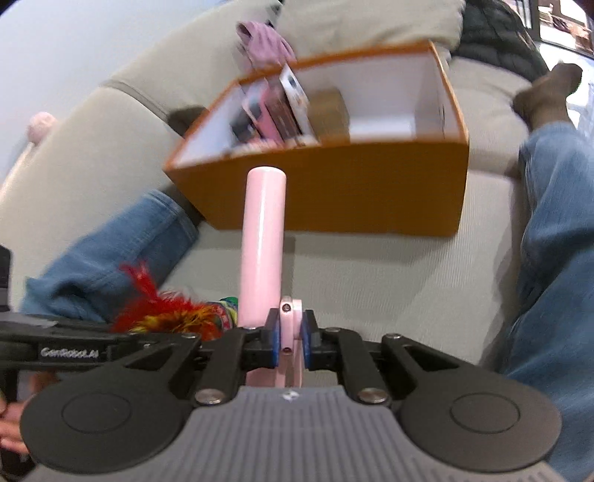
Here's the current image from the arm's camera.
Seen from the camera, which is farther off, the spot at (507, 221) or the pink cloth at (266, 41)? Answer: pink cloth at (266, 41)
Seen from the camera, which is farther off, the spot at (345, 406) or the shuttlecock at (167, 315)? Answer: shuttlecock at (167, 315)
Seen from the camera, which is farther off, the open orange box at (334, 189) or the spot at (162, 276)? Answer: spot at (162, 276)
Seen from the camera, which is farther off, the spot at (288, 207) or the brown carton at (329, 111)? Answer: brown carton at (329, 111)
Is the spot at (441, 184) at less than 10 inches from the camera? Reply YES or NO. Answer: YES
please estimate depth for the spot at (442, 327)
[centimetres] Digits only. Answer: 20.0
